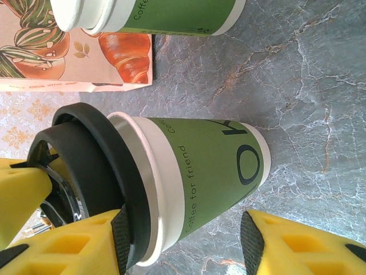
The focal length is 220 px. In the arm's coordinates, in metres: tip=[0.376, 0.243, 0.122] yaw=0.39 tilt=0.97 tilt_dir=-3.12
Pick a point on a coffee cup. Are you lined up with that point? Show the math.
Coffee cup: pixel (211, 172)
Going straight down, the gripper lands at: (306, 173)
Error right in the picture ≈ -0.013 m
Error up in the picture ≈ 0.012 m
Picture right, in the arm's axes = (cos(yaw), sin(yaw)) = (cos(0.39), sin(0.39)) = (0.925, 0.380)
Picture up, in the arm's axes = (-sin(yaw), cos(yaw)) = (-0.380, 0.925)
Move = error right × picture right + error up × picture up = -0.013 × (0.925, 0.380) + 0.012 × (-0.380, 0.925) = (-0.017, 0.006) m
Goal = tip + move = (0.376, 0.243) + (-0.017, 0.006) = (0.359, 0.249) m
Length of the move = √((-0.017)² + 0.006²) = 0.018 m
Lined up (within 0.02 m)? 0.018 < 0.02, so yes
